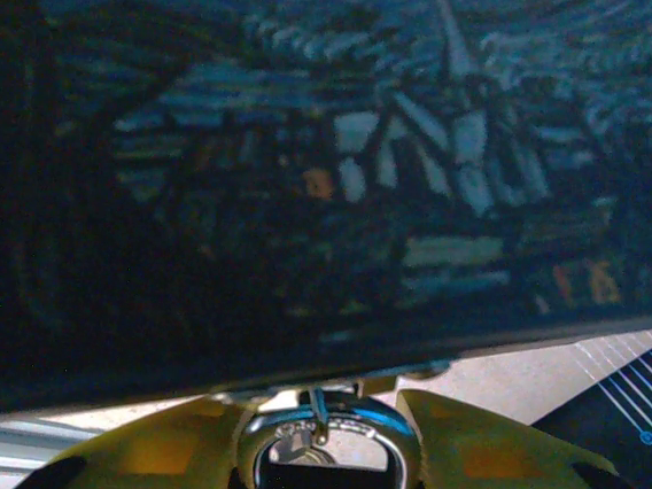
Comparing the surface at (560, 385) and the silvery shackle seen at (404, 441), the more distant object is the surface at (560, 385).
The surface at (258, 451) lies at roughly 2.8 inches from the camera.
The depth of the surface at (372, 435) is 2.8 inches.
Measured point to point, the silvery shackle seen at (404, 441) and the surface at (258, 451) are 0.9 inches apart.
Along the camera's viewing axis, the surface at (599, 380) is 27.7 inches out.
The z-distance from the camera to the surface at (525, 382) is 22.4 inches.
